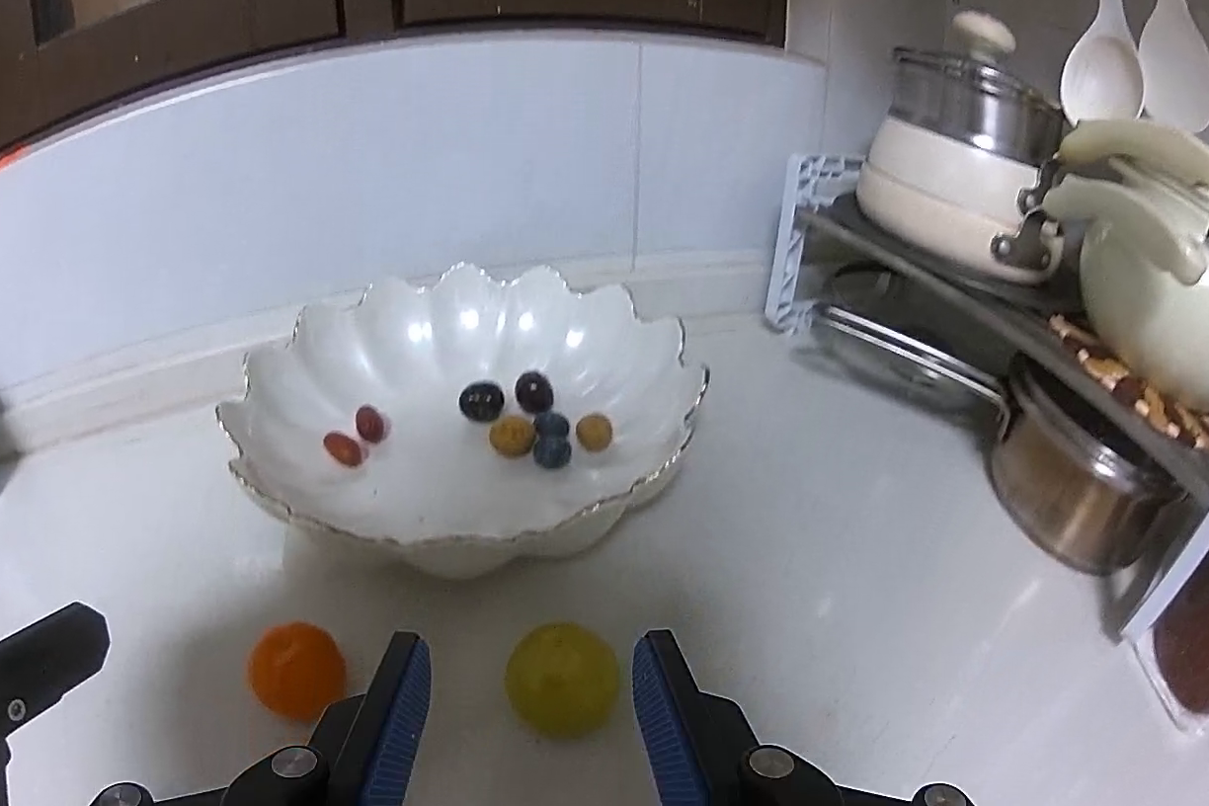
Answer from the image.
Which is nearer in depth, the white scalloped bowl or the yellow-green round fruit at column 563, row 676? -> the yellow-green round fruit
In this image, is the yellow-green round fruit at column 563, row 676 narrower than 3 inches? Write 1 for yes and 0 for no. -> 1
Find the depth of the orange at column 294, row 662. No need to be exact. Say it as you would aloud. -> nine inches
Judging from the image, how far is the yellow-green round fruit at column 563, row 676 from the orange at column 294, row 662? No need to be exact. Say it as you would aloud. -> five inches
